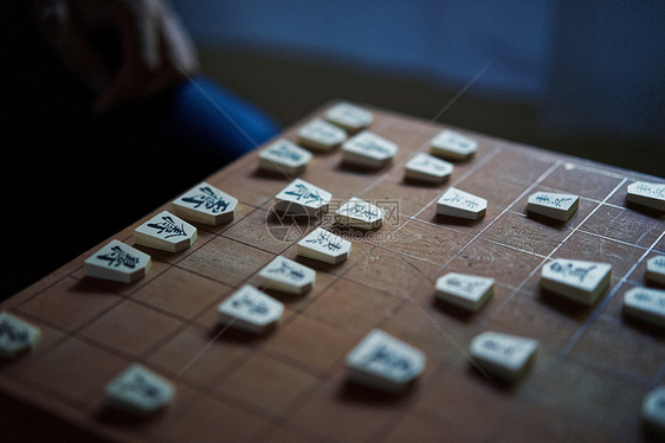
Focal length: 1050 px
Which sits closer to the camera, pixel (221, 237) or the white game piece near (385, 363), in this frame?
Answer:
white game piece near (385, 363)
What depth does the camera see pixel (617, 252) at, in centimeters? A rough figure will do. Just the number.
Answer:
45
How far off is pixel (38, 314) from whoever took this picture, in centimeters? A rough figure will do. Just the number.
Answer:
41
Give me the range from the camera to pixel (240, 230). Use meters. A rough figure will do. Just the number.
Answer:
0.47
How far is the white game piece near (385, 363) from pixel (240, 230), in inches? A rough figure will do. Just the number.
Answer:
5
